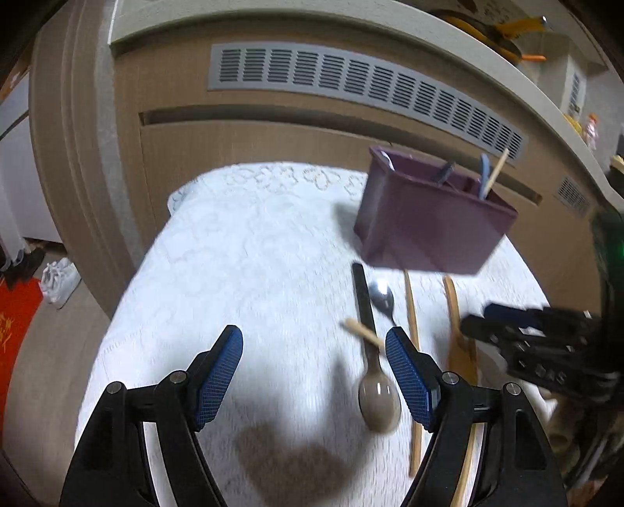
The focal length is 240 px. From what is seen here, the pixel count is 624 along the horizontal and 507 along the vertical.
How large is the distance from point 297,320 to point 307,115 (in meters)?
0.300

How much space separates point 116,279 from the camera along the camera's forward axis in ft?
1.248

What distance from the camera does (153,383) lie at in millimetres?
125

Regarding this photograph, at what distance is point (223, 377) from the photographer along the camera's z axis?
0.085 metres

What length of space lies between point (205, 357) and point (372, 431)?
0.398 ft

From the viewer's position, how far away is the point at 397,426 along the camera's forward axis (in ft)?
0.434

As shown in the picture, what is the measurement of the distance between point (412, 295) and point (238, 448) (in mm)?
203

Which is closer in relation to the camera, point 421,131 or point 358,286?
point 358,286

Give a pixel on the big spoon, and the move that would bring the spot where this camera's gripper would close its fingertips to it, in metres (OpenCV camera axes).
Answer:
[377,394], offset (0.043, 0.053, 0.009)

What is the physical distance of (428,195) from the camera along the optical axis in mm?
185

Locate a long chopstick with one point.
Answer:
[411, 308]

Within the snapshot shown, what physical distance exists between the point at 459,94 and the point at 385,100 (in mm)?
134

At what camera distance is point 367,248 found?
0.240 m

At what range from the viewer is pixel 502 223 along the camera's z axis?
0.206 meters

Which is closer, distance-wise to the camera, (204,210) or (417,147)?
(204,210)

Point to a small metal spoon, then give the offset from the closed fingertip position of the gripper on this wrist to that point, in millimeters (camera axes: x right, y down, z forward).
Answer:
(384,298), offset (67, -2, 86)

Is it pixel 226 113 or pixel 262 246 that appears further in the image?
pixel 226 113

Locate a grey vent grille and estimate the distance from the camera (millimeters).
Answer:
[363,83], 273 millimeters

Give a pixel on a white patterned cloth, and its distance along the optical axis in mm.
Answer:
[250, 265], 221 mm

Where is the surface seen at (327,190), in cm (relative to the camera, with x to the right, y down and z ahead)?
(2.1, -10.9, 34.7)

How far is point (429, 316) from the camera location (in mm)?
211

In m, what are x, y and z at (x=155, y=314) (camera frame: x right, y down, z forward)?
(-0.129, 0.042, 0.163)
